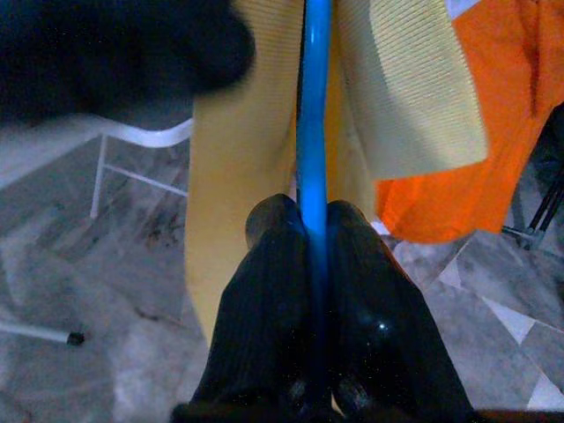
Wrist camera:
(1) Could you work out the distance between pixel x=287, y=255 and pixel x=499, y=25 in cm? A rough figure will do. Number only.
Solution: 66
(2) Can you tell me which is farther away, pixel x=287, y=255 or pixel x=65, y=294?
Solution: pixel x=65, y=294
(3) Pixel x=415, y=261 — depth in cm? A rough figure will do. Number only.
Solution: 101
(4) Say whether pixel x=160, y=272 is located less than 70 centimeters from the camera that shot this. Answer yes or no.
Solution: No.
